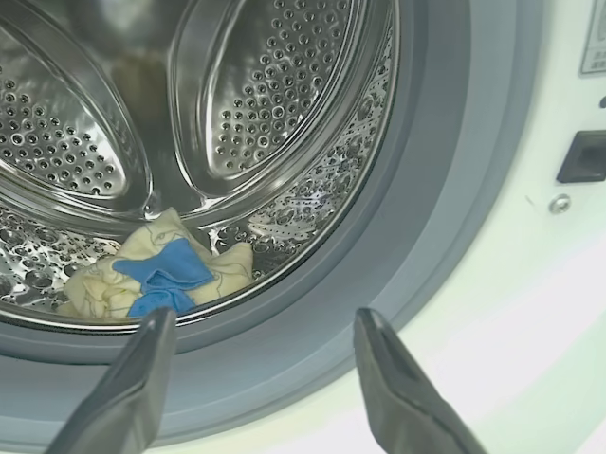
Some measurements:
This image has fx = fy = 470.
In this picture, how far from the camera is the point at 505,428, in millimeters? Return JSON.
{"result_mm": 277}

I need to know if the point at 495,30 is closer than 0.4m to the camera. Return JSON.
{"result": true}

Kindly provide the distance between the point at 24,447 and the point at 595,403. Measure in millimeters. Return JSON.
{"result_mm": 332}

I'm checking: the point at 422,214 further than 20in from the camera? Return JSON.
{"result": false}

